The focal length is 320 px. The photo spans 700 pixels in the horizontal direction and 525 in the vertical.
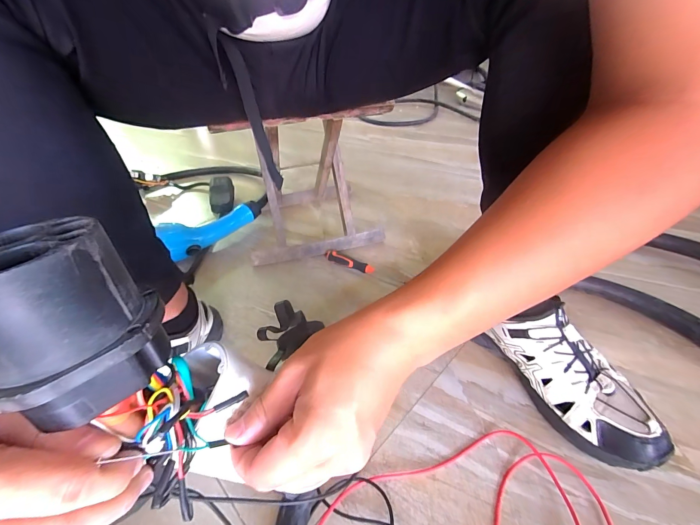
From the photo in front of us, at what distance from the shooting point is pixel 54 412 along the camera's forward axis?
13.3 centimetres

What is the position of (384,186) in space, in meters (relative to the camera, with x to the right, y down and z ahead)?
(0.094, -0.208, 0.876)

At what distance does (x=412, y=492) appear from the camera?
0.339 m

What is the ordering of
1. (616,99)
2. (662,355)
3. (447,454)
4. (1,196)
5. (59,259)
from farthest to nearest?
(662,355)
(447,454)
(1,196)
(616,99)
(59,259)

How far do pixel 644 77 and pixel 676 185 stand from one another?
0.057 meters

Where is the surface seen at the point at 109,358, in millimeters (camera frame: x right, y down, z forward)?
(-101, 41, 134)

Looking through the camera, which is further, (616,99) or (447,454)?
(447,454)

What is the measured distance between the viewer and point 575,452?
1.187 feet

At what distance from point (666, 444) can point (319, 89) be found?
53.8cm

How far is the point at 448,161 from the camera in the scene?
1.115 m

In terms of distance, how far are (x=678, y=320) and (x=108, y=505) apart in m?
0.699

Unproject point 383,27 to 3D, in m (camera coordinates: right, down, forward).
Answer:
(0.031, -0.219, 0.297)

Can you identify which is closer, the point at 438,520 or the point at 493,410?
the point at 438,520

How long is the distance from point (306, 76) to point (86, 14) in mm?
215

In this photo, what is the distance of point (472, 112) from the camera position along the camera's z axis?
1.316m

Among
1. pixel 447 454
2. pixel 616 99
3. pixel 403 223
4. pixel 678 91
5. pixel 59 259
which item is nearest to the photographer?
pixel 59 259

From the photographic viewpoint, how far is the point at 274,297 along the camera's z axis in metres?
0.570

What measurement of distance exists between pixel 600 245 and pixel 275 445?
0.700 ft

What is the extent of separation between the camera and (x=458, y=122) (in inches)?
52.09

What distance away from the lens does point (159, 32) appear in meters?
0.258

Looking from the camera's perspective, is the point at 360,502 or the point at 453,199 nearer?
the point at 360,502

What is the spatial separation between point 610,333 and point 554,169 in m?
0.437

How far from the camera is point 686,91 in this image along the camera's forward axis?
150mm
